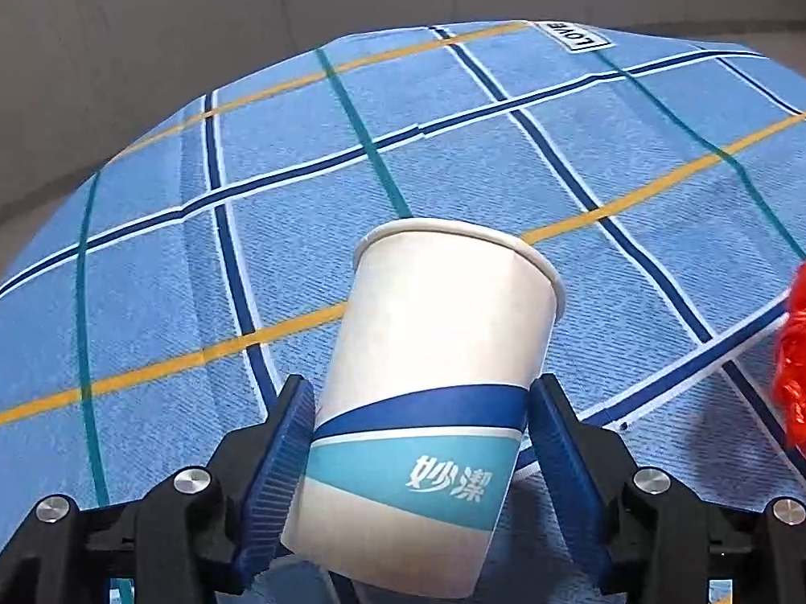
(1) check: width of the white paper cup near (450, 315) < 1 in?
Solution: no
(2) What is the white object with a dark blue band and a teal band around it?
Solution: A paper cup
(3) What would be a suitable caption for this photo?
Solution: A robotic gripper closes in on a paper cup over a blue checked cloth.
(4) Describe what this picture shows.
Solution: A black two-fingered gripper is positioned around a white paper cup with blue and teal bands, above a blue checked cloth, with part of a red object at the right edge.
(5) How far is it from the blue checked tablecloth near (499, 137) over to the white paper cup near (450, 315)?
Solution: Somewhere around 5.8 in.
